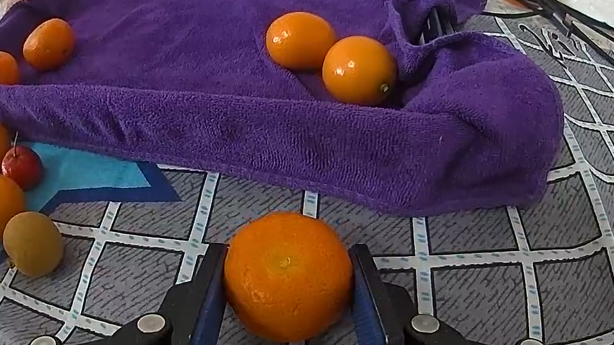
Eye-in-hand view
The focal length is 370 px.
**If the rule is 'grab the large orange mandarin @ (288, 275) unless it is farther from the camera than the small red fruit @ (23, 167)', should the large orange mandarin @ (288, 275) be grabbed?**
yes

**With equal real widths, which would appear narrower in the image: the large orange mandarin @ (288, 275) or the small red fruit @ (23, 167)?**
the small red fruit

**Looking from the camera, where would a wedge on the large orange mandarin @ (288, 275) stop it from drifting sideways into the small red fruit @ (23, 167), right or left?**
left

**If every pixel's x is replaced by the image width minus x, which side of the large orange mandarin @ (288, 275) does the small red fruit @ (23, 167) land on, right or left?**
right

